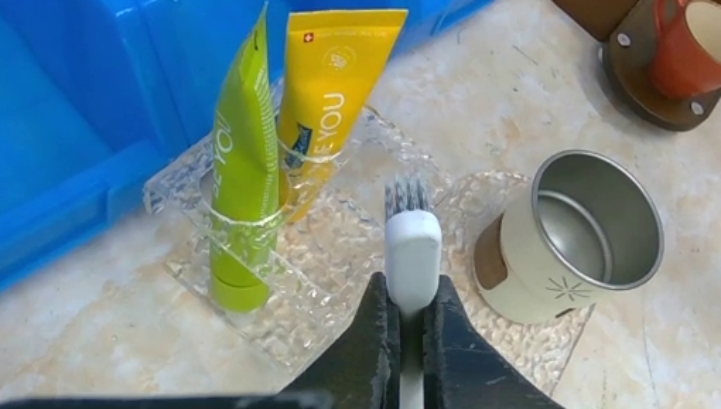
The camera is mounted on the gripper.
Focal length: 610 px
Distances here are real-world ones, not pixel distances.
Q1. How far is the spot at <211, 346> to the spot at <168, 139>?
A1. 10.2 cm

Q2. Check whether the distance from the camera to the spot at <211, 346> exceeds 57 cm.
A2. no

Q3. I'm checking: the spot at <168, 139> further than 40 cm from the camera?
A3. no

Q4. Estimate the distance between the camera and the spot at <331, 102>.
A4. 25.2 cm

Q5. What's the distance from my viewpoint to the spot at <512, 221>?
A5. 31.0 cm

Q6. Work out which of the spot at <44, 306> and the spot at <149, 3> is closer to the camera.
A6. the spot at <149, 3>

